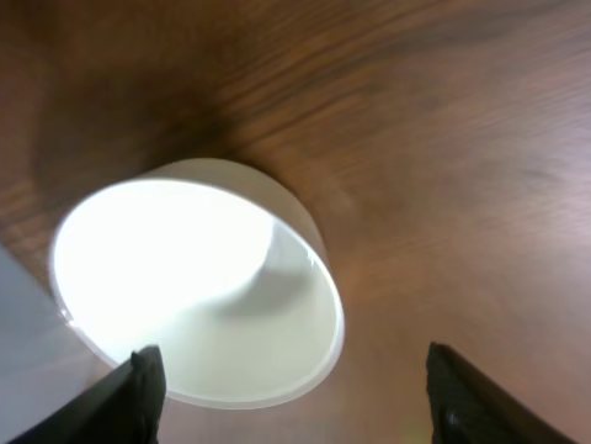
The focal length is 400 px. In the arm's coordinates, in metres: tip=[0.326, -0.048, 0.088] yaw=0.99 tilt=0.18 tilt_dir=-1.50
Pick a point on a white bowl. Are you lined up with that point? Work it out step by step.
White bowl: pixel (190, 271)
Where the gripper would land: (318, 192)
Gap right in the picture ≈ -0.063 m
Gap up in the picture ≈ -0.048 m
Picture right, in the arm's axes = (cos(yaw), sin(yaw)) = (cos(0.99), sin(0.99)) = (0.549, 0.836)
Picture up, in the arm's axes = (-sin(yaw), cos(yaw)) = (-0.836, 0.549)
Move = gap right * picture right + gap up * picture up = -0.063 * (0.549, 0.836) + (-0.048) * (-0.836, 0.549) = (0.006, -0.079) m
New position = tip + move = (0.326, -0.048) + (0.006, -0.079) = (0.332, -0.127) m
Length of the move = sqrt(0.006^2 + (-0.079)^2) = 0.079 m
Lined up (within 0.02 m)? 0.079 >= 0.02, so no
